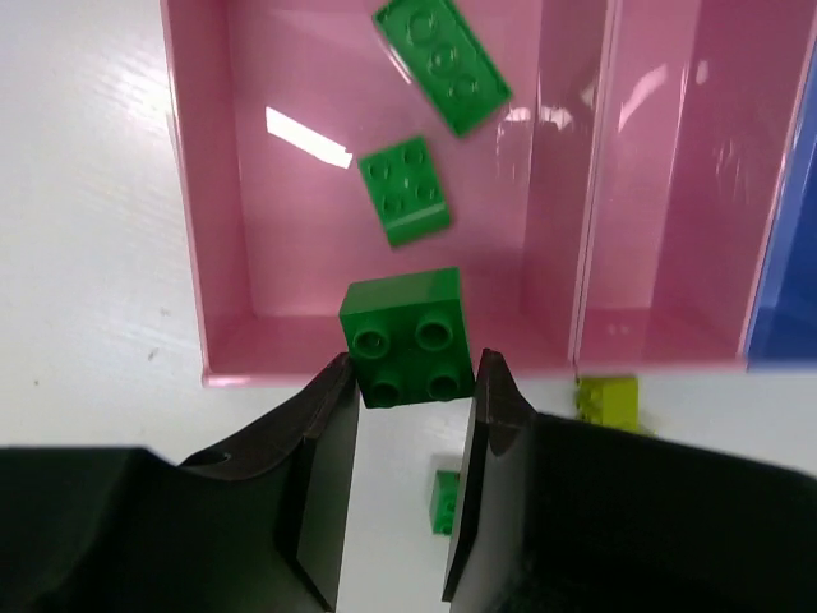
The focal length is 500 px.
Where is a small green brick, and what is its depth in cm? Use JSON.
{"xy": [444, 501], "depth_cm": 28.5}
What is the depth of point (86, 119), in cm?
23.0
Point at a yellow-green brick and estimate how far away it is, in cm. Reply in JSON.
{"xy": [607, 399], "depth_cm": 25.9}
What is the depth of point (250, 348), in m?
0.222
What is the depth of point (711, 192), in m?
0.224
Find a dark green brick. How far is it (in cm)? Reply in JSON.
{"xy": [409, 337], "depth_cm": 13.6}
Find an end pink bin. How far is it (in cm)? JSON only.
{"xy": [192, 192], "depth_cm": 18.1}
